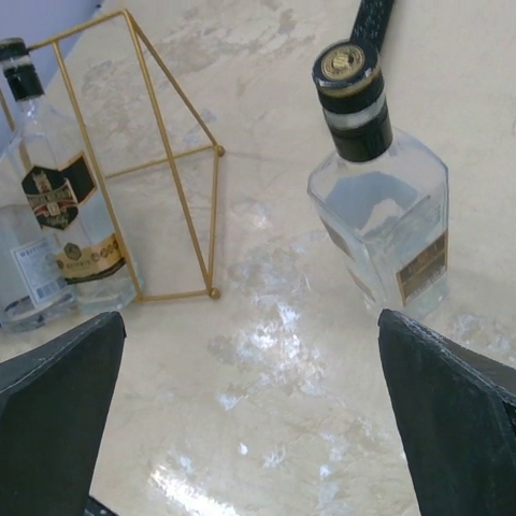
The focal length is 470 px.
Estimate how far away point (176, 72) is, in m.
0.679
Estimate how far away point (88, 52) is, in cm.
78.9
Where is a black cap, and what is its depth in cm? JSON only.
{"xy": [345, 69], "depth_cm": 19.4}
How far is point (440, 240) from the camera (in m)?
0.303
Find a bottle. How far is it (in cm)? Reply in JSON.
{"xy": [377, 188], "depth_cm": 24.9}
